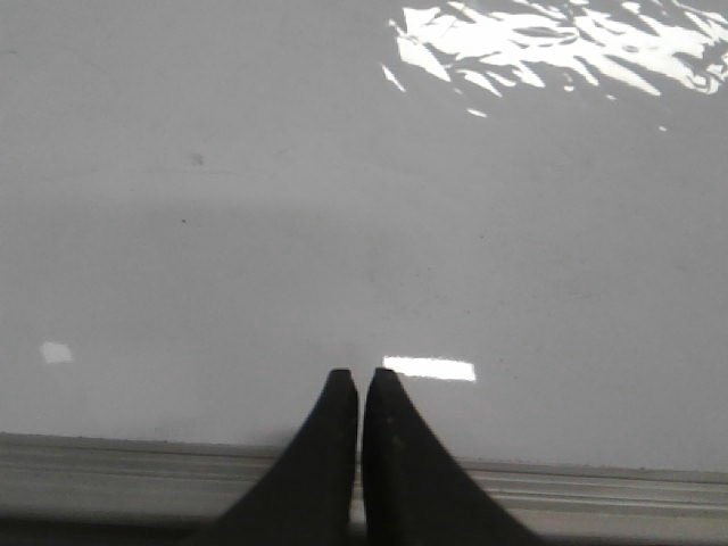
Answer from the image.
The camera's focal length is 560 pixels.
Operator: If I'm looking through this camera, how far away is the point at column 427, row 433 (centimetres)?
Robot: Roughly 8.8 centimetres.
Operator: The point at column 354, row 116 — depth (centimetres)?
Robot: 15.7 centimetres or so.
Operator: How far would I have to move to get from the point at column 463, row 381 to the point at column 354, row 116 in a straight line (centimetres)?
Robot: Straight line: 7.9 centimetres.
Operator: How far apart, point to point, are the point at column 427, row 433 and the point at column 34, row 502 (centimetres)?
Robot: 10.8 centimetres
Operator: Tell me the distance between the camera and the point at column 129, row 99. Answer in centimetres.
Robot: I'd estimate 15.7 centimetres.
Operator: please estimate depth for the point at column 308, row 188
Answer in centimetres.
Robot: It's roughly 15.6 centimetres from the lens.
